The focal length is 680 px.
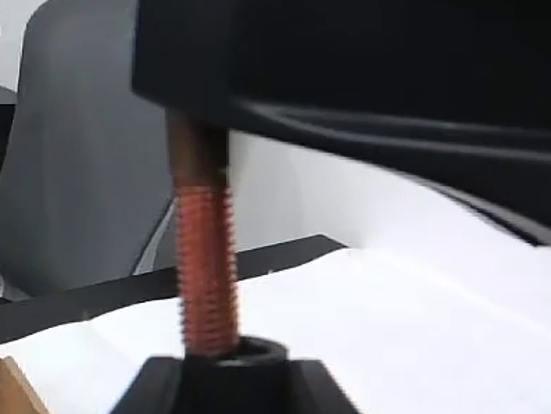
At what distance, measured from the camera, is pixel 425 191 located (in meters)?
0.781

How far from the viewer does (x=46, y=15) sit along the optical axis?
1125 millimetres

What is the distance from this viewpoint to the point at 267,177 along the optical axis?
93.6 centimetres

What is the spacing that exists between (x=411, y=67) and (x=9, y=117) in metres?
1.346

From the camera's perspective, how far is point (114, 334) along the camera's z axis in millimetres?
555

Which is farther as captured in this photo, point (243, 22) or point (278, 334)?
point (278, 334)

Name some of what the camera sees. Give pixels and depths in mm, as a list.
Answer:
- bolt (201,267): 101 mm

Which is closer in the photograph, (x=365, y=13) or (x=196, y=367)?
(x=365, y=13)

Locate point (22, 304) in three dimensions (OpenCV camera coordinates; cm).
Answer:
(-21.8, 8.5, 57.8)

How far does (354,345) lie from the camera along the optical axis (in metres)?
0.609

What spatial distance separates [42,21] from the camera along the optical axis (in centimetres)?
112.6

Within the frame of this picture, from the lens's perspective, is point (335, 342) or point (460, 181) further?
point (335, 342)

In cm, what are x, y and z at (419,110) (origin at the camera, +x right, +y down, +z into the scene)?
(1.7, -1.2, 8.5)

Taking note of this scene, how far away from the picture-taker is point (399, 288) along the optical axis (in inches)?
29.35

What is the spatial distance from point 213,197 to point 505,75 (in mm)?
42

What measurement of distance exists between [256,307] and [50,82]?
625 mm

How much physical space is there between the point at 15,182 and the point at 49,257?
160mm

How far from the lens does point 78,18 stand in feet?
3.539
